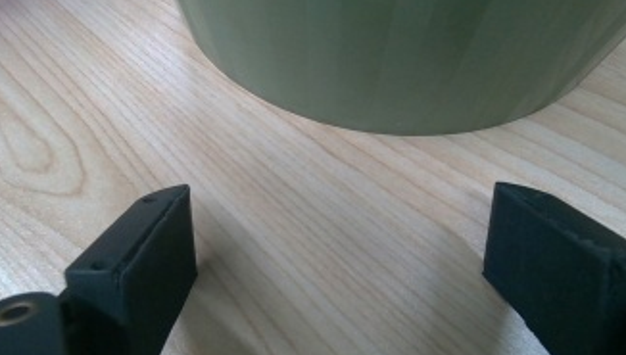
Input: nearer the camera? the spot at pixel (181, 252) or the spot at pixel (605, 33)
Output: The spot at pixel (181, 252)
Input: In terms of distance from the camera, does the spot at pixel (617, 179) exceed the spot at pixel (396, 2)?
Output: Yes
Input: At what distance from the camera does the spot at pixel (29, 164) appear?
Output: 12.0 centimeters
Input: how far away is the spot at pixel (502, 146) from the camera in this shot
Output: 12.5 centimeters
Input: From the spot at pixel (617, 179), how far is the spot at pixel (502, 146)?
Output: 3.2 centimeters
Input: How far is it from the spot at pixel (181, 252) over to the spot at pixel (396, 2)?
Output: 6.6 centimeters
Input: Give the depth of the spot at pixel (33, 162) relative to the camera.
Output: 12.0 centimeters
